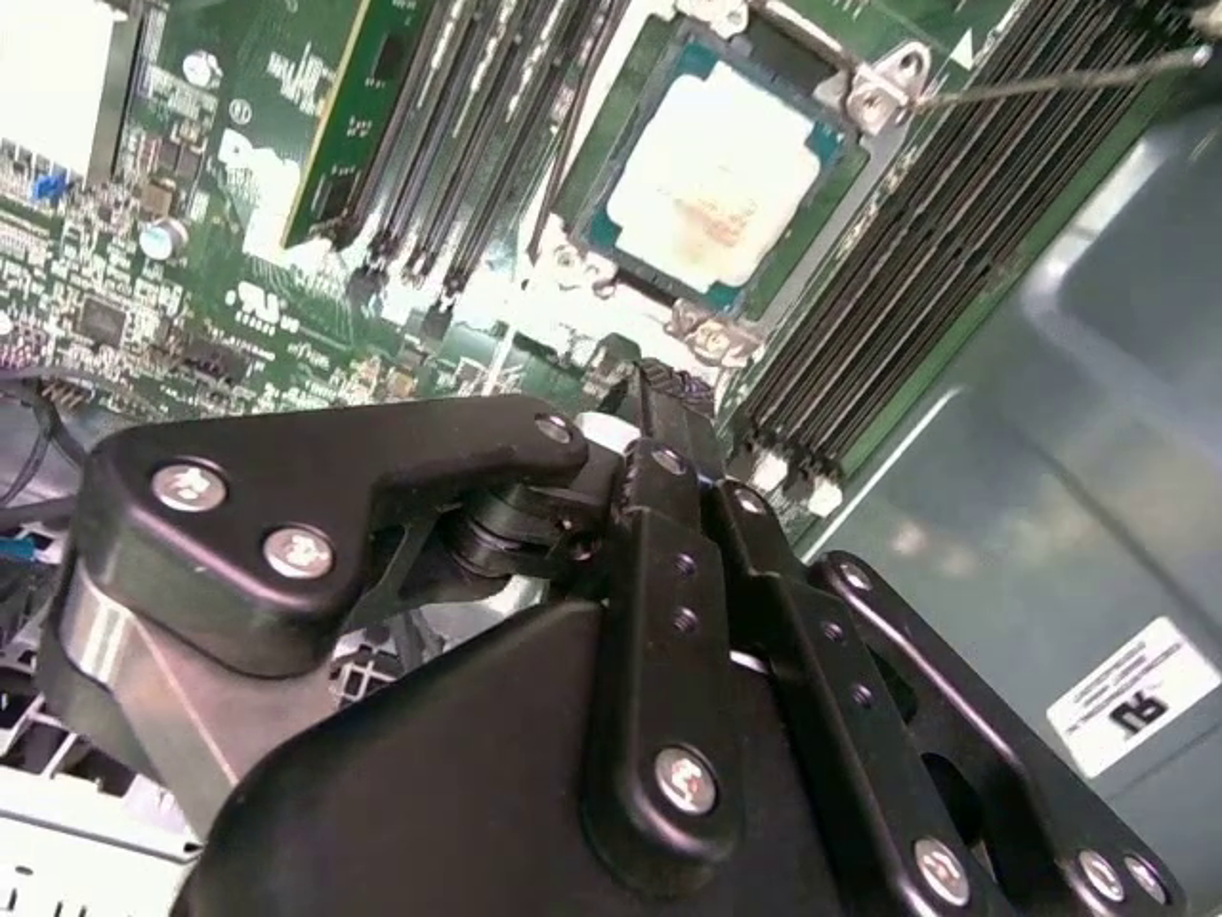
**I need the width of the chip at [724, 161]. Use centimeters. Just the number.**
4.3

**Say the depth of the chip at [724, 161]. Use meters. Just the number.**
0.184

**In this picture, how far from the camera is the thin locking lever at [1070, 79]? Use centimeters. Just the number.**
18.0

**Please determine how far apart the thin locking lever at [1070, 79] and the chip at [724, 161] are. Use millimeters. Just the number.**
85

